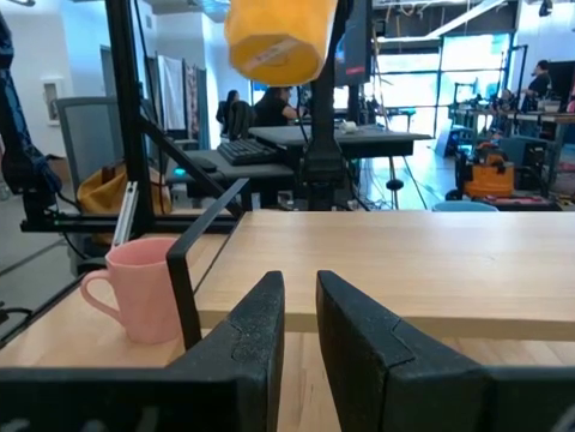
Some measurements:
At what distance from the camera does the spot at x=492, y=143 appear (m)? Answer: roughly 3.436 meters
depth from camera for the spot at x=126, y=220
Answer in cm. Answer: roughly 72.0 centimeters
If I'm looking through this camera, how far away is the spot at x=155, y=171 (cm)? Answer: roughly 83.9 centimeters
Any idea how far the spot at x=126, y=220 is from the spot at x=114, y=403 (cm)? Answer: roughly 74.3 centimeters
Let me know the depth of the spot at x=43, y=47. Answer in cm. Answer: roughly 364.1 centimeters
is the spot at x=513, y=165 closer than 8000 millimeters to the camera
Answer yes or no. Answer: yes
